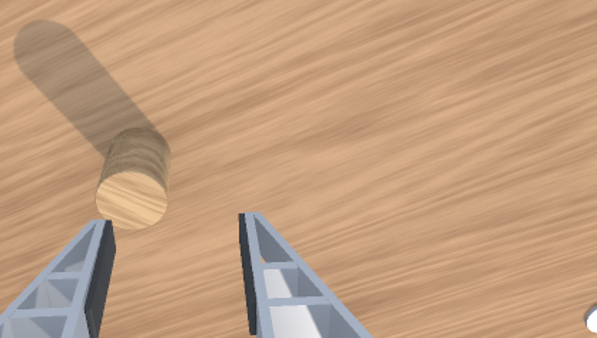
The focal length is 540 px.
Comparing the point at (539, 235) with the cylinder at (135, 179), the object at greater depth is the point at (539, 235).
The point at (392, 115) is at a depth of 270 millimeters.
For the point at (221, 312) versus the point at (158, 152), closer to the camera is the point at (158, 152).
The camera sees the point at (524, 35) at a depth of 257 millimeters.
